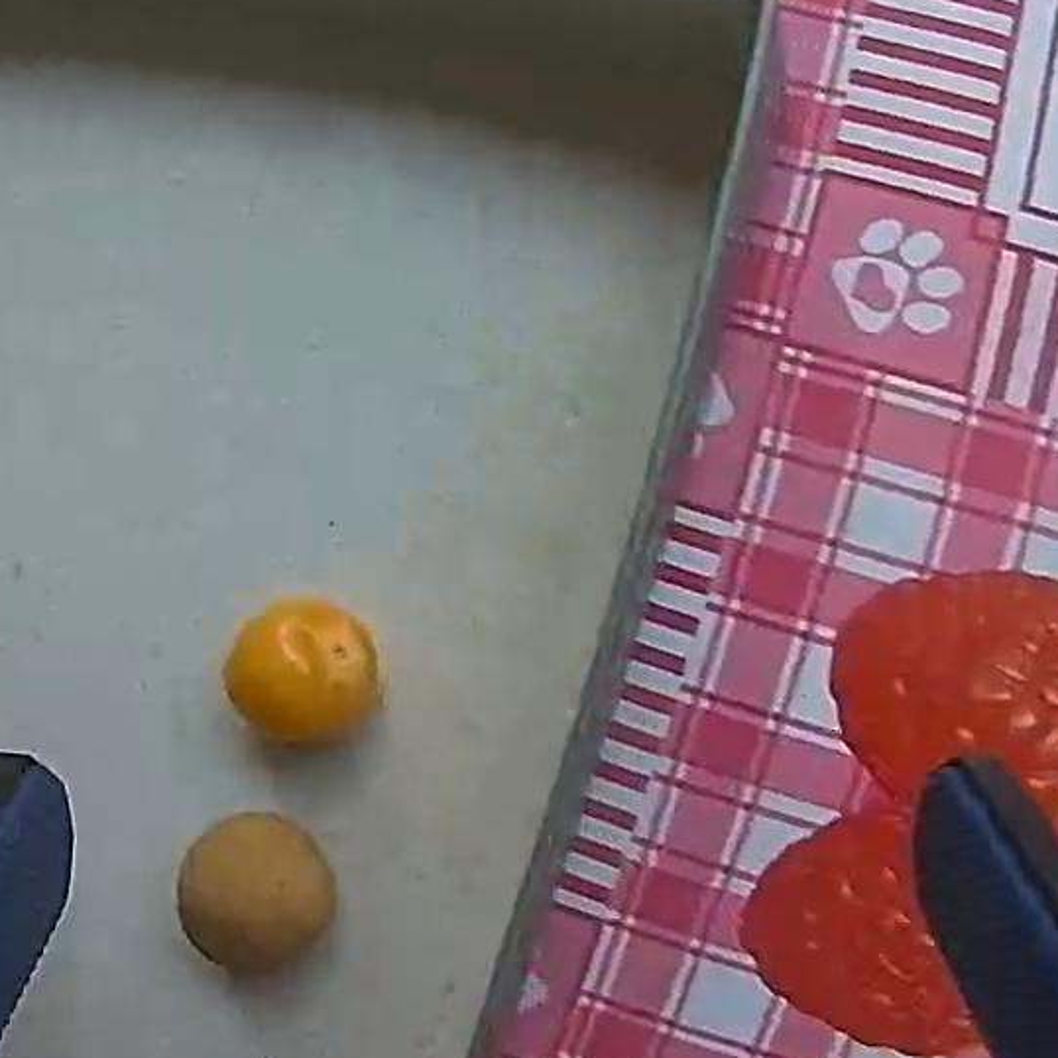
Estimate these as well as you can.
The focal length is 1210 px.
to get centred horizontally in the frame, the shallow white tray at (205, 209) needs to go right.
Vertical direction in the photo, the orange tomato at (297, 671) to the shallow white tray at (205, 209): up.
